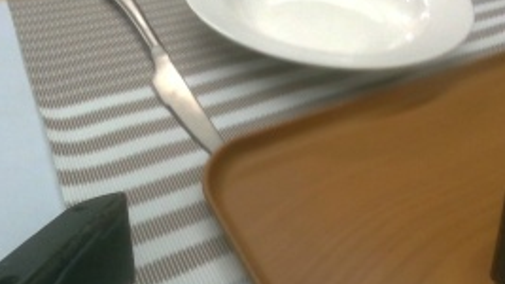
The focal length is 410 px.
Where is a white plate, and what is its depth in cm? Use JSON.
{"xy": [343, 12], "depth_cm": 33.3}
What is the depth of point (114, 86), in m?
0.261
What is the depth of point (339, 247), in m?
0.193
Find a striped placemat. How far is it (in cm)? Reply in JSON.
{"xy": [125, 150], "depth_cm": 22.5}
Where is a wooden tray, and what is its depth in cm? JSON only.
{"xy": [354, 194], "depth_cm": 21.4}
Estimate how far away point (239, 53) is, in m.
0.294
